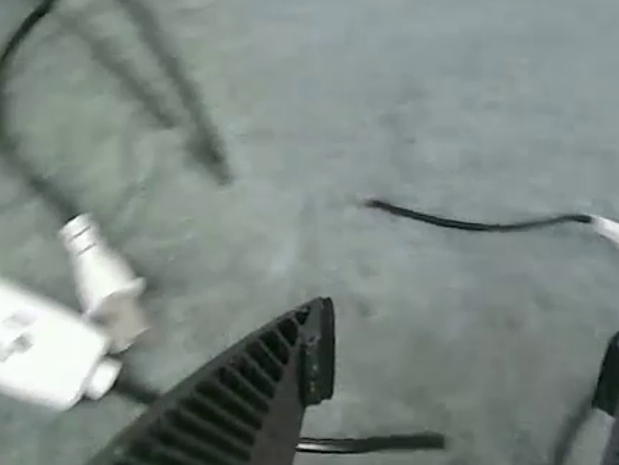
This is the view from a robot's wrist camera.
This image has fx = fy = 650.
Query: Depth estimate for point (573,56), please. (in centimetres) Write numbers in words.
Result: thirty-six centimetres
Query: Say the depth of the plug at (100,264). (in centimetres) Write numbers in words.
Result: twenty-six centimetres
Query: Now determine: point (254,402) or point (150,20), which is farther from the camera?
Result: point (150,20)
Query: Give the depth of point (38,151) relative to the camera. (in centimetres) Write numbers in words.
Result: twenty-seven centimetres
